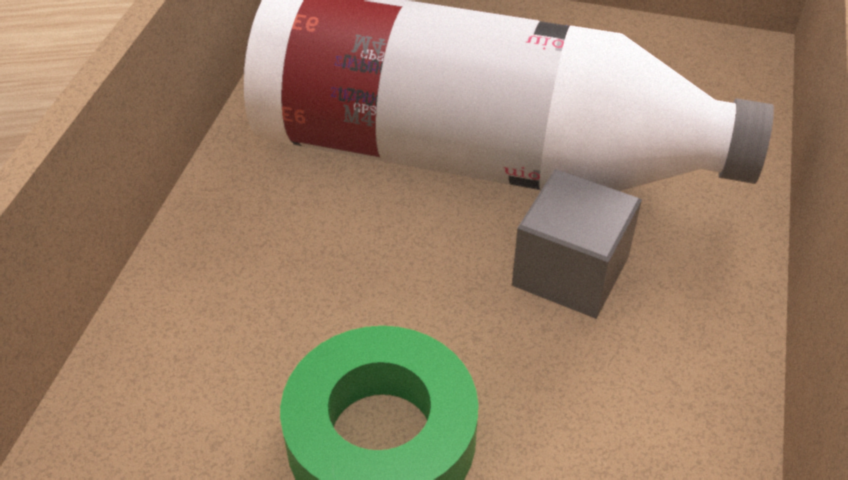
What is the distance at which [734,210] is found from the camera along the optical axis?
391mm

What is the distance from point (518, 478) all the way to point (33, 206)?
17.2 cm

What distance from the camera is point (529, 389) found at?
33.4 centimetres

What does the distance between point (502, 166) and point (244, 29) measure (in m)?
0.145

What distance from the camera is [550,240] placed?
33.7 centimetres

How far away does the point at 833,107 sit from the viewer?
0.346m

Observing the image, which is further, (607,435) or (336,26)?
(336,26)

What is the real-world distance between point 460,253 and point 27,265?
0.499 ft

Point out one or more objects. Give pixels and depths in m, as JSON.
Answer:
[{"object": "bottle", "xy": [487, 96], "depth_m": 0.356}]

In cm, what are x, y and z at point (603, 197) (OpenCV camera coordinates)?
(6.3, -1.5, 34.9)

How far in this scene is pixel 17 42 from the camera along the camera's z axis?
1.538 ft

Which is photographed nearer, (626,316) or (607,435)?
(607,435)

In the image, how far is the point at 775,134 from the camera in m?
0.421

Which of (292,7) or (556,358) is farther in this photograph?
(292,7)

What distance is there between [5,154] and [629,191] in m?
0.258

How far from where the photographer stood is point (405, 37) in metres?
0.364

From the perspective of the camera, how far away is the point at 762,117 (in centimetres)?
35.7

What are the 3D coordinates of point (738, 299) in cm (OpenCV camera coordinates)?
(11.4, 2.2, 36.0)
